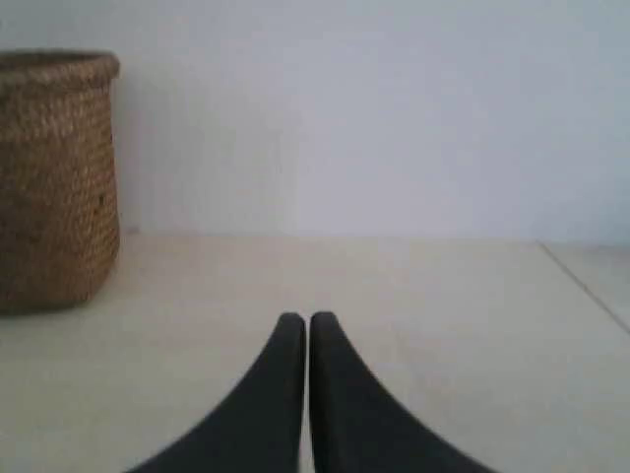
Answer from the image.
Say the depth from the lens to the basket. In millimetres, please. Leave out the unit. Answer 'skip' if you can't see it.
465
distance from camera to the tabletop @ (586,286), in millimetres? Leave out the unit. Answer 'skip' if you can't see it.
600
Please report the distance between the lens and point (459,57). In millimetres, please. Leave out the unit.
607
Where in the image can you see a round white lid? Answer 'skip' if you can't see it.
skip
